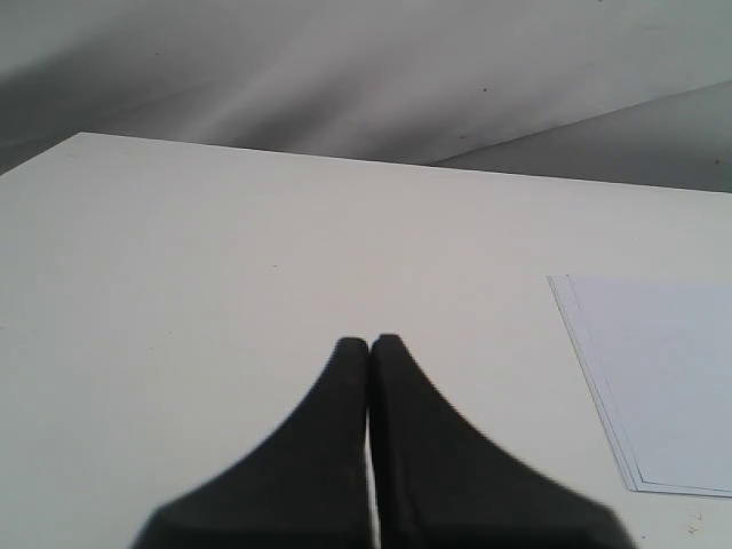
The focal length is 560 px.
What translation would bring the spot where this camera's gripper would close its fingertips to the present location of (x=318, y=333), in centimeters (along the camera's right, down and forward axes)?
(-3.6, 3.1, 30.0)

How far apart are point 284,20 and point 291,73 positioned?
7.0 centimetres

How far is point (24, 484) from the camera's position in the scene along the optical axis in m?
0.305

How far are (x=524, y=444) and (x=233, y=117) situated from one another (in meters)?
0.629

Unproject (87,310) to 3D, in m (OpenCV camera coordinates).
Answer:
(-0.212, 0.047, 0.435)

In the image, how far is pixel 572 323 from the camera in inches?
17.31

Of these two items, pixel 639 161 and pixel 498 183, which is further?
pixel 639 161

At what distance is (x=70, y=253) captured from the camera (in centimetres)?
50.2

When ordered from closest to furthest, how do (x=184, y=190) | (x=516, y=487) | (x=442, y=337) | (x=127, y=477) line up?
(x=516, y=487), (x=127, y=477), (x=442, y=337), (x=184, y=190)

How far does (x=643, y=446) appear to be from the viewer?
339mm

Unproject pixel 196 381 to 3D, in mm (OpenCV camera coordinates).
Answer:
(-111, 87, 374)

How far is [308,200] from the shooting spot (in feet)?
1.993

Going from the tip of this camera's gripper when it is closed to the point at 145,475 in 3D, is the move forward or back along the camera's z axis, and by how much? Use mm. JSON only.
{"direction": "forward", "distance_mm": 193}

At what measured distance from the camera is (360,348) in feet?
0.358

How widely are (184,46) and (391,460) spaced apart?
776 mm

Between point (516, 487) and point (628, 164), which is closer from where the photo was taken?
point (516, 487)

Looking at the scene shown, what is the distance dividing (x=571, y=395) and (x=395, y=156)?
515 mm

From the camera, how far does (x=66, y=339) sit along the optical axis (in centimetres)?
40.6

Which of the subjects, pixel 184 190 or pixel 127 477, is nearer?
pixel 127 477

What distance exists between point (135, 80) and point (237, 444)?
2.037ft

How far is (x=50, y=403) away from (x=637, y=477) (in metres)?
0.352

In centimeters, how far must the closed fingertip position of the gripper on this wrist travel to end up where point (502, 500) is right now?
6.2

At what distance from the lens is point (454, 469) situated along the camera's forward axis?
68 mm

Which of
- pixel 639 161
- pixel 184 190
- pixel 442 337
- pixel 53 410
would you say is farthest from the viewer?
pixel 639 161

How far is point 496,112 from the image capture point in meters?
0.765

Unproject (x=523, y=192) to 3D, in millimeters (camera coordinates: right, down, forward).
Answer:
(183, -65, 647)

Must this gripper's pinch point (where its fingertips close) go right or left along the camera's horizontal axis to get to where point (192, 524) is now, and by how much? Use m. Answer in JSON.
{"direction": "left", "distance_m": 0.018}
